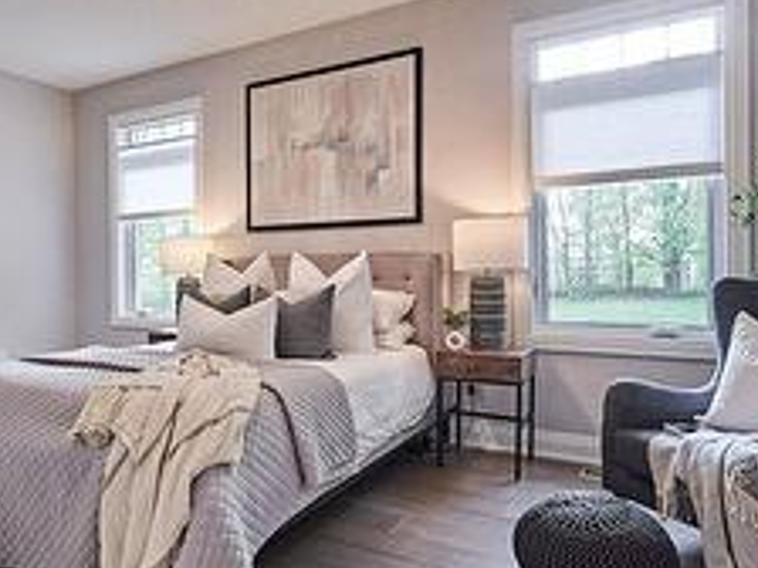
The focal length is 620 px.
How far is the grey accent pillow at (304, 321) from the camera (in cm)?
309.1
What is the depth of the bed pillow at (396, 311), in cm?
357.4
